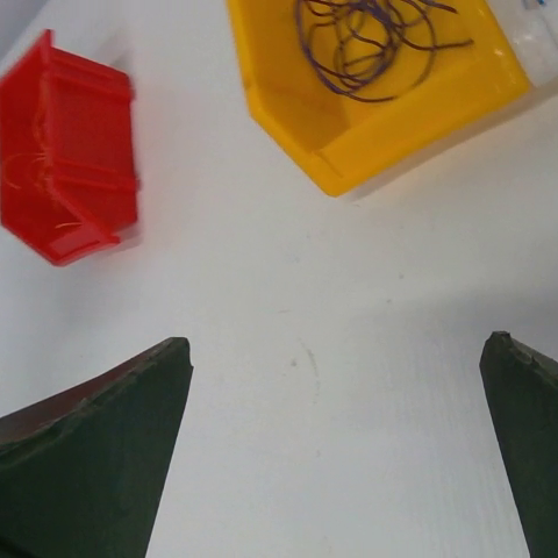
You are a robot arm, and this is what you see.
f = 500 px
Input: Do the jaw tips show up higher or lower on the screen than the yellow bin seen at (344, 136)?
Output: Lower.
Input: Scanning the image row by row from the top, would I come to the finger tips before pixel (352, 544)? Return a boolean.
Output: True.
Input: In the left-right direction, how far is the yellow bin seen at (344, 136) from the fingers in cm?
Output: Right: 0.7 centimeters.
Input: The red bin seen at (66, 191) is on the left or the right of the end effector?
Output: Left.
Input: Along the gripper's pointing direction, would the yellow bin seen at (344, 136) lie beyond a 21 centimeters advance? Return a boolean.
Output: False
